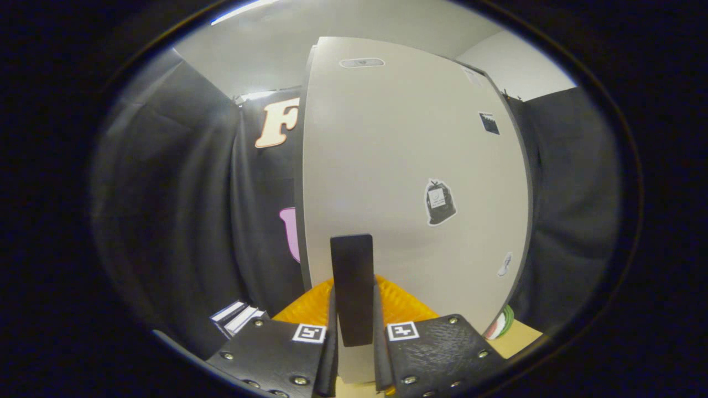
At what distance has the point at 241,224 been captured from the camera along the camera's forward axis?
27.90 inches

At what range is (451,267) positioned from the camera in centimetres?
17.9

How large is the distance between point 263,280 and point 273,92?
120.8 cm

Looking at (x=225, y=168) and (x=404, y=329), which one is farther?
(x=225, y=168)

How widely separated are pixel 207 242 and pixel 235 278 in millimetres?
231

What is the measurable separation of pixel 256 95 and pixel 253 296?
1.305 metres

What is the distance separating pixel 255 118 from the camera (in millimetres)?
784

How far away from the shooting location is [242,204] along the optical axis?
2.380ft

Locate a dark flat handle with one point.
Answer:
(352, 276)

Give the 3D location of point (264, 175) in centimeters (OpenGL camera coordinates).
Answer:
(-44.9, 16.9, -77.6)

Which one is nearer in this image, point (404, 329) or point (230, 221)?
point (404, 329)

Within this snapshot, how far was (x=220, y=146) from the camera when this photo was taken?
0.666 m

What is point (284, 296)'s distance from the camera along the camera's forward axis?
689 millimetres

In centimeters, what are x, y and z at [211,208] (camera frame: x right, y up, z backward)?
(-65.5, -1.0, -61.4)

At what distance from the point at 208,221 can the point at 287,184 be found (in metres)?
0.429

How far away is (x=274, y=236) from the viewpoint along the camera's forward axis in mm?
739

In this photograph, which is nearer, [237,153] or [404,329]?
[404,329]

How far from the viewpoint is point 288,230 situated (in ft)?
2.488
